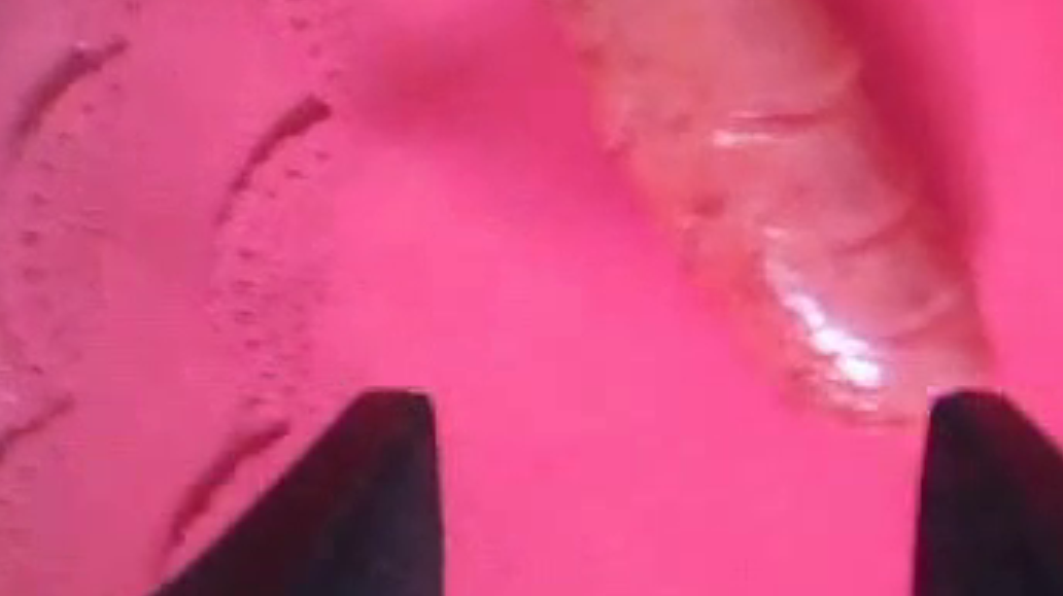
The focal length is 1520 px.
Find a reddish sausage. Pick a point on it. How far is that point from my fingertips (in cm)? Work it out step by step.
Where the fingertips would meet: pixel (692, 506), depth ≈ 12.0 cm
Reddish sausage: pixel (709, 143), depth ≈ 16.1 cm
Ahead = object depth - fingertip depth = 16.1 - 12.0 = 4.1 cm
Right of the fingertips ≈ 0.2 cm
Down from the fingertips ≈ -2.7 cm
Straight-line distance = sqrt(ahead^2 + right^2 + down^2) = sqrt(4.1^2 + 0.2^2 + (-2.7)^2) = 4.9 cm
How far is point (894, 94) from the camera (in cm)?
18.9
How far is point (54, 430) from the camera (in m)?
0.170
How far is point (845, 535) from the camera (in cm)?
19.7
